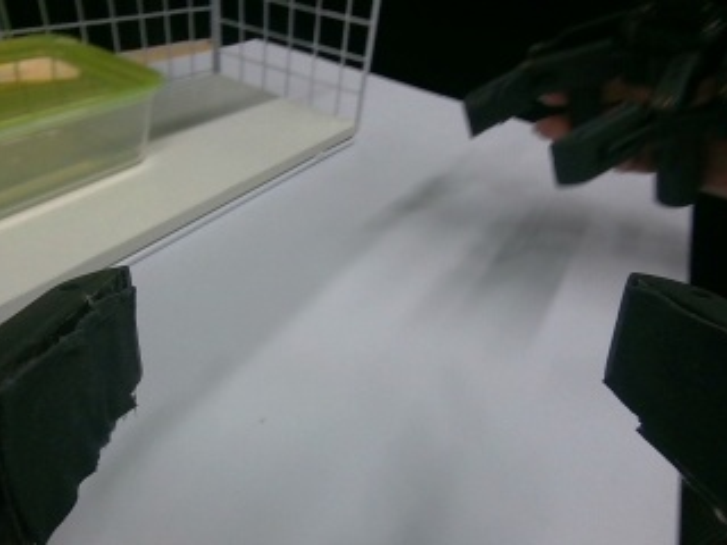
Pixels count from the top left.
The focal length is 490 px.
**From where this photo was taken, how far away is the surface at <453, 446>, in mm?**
193 mm

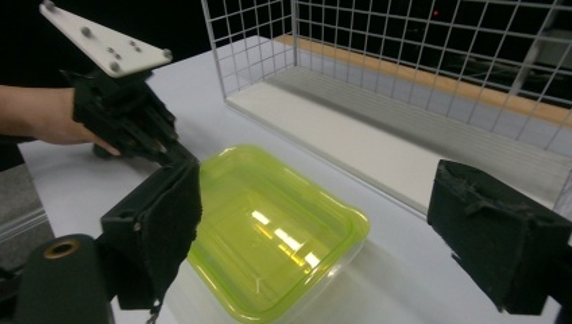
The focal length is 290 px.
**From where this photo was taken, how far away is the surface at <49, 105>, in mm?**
286 mm

